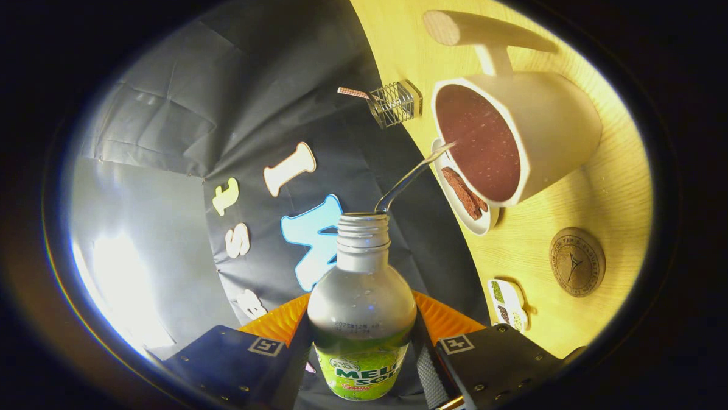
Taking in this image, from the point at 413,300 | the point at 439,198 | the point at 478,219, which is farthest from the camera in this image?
the point at 439,198

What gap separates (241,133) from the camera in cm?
84.9

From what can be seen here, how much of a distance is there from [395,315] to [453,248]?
0.52 metres

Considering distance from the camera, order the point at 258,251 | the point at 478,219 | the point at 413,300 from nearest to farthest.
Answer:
the point at 413,300 < the point at 478,219 < the point at 258,251

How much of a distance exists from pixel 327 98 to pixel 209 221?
1.07 m

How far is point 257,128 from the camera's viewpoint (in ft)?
2.77

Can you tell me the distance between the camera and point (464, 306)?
0.49 m

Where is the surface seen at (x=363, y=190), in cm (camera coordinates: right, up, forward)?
(-0.1, 5.3, 65.9)

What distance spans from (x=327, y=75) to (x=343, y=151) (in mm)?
404

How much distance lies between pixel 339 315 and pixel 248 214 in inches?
36.88

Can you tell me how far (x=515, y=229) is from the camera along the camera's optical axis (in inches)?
8.46

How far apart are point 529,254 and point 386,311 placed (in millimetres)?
230

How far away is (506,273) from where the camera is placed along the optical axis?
10.36 inches

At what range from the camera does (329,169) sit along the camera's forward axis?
2.379ft

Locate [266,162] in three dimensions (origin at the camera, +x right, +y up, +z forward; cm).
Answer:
(-46.4, 23.9, 86.1)

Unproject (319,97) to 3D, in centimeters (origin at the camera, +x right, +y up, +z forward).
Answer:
(-19.6, 54.9, 75.3)

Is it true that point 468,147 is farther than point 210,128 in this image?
No

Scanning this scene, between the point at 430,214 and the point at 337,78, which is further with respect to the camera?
the point at 337,78

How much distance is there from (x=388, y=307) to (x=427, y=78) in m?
0.36

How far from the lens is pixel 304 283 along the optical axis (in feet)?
2.22

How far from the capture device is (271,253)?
0.76 metres

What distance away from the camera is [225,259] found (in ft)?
2.89

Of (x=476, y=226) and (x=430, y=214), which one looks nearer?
(x=476, y=226)
